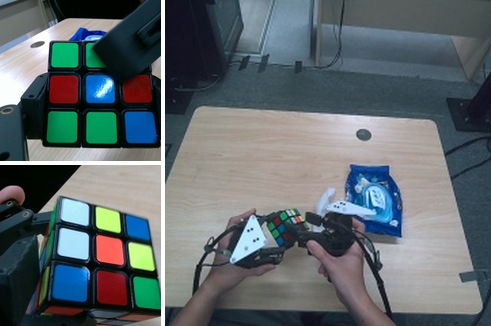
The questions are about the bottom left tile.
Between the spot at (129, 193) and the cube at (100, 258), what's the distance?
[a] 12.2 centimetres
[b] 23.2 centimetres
b
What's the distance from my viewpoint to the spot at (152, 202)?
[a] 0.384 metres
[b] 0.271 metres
b
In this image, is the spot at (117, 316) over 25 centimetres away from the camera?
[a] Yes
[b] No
b
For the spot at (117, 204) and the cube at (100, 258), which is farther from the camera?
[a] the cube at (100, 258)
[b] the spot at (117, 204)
b
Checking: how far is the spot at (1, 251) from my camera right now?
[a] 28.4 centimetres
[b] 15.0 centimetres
b
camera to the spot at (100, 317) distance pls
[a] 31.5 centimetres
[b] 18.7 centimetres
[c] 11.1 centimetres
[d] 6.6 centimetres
c
